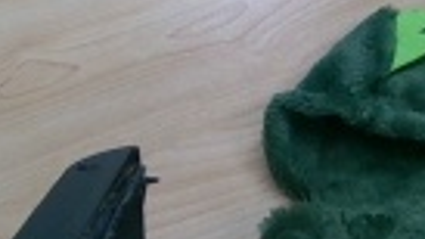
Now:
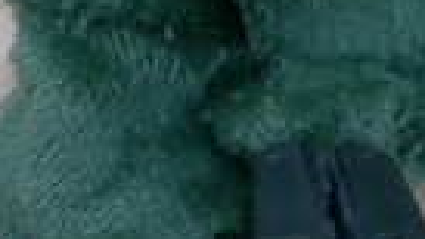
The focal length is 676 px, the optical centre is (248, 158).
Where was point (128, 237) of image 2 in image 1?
moved
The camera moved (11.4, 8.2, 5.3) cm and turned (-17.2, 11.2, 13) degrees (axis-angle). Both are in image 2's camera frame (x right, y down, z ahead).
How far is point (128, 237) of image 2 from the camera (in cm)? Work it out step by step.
In image 1: it moved, so can't triangulate
Depth by eye ≈ 9.5 cm
